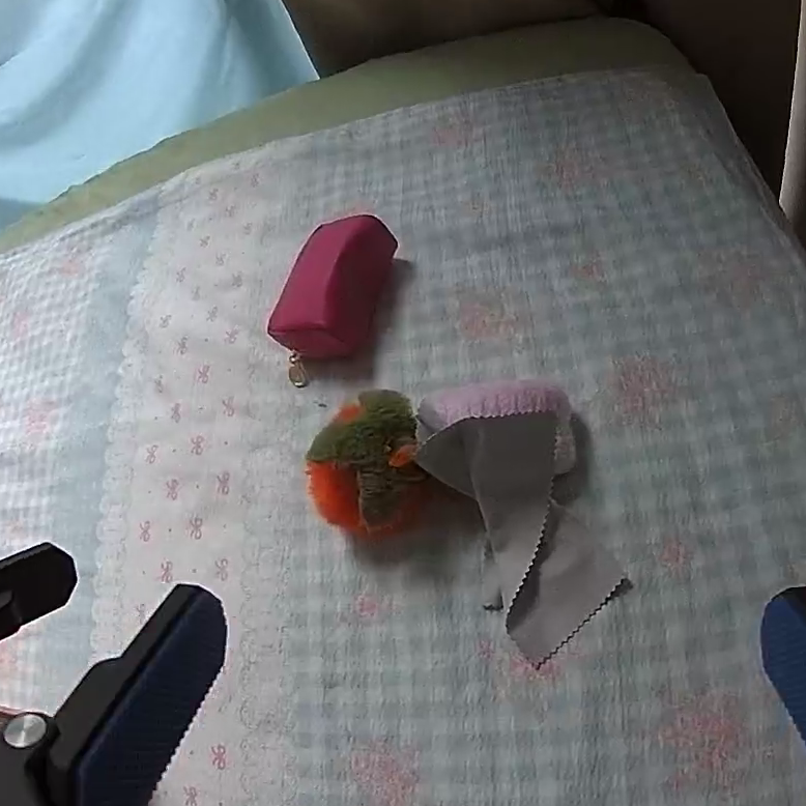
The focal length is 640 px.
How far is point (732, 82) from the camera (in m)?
0.630
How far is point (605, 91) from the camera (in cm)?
50.4
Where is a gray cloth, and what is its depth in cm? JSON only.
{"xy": [553, 572], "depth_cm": 32.9}
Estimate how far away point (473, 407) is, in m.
0.340
